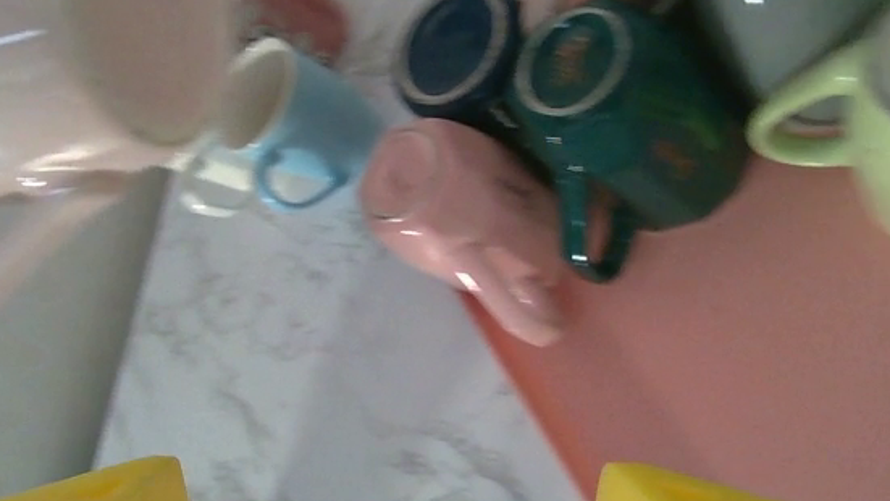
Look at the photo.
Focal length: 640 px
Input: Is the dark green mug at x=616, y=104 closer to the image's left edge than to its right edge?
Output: no
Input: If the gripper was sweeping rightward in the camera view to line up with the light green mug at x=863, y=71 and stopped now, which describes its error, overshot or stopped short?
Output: stopped short
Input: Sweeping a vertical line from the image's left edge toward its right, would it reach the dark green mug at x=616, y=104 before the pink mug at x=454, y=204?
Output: no
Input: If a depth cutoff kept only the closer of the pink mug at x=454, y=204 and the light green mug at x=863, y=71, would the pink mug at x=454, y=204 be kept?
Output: no
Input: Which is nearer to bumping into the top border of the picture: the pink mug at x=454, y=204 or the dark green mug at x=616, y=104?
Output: the dark green mug
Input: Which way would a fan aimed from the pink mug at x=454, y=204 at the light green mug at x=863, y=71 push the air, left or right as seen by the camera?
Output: right
